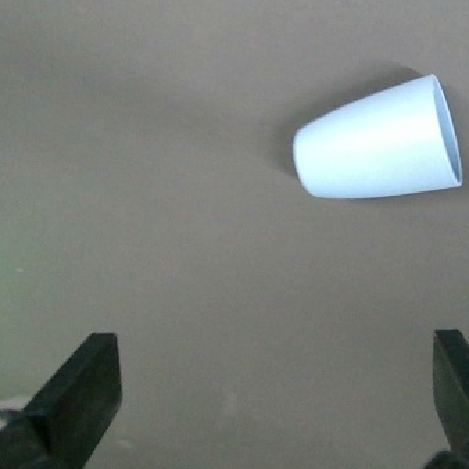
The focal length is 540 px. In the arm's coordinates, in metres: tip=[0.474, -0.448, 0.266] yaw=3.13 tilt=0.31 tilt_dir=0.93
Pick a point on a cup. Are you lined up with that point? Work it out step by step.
Cup: pixel (386, 143)
Where the gripper would land: (354, 152)
Offset right in the picture ≈ 0.021 m
Offset up in the picture ≈ 0.008 m
Picture right, in the arm's axes = (cos(yaw), sin(yaw)) = (cos(3.13), sin(3.13)) = (-1.000, 0.012)
Picture up, in the arm's axes = (-sin(yaw), cos(yaw)) = (-0.012, -1.000)
Move = offset right × picture right + offset up × picture up = 0.021 × (-1.000, 0.012) + 0.008 × (-0.012, -1.000) = (-0.021, -0.008) m
Target = tip + move = (0.474, -0.448) + (-0.021, -0.008) = (0.453, -0.456) m
Distance to move = √((-0.021)² + (-0.008)²) = 0.022 m
Lined up (within 0.02 m)? 0.022 ≥ 0.02, so no
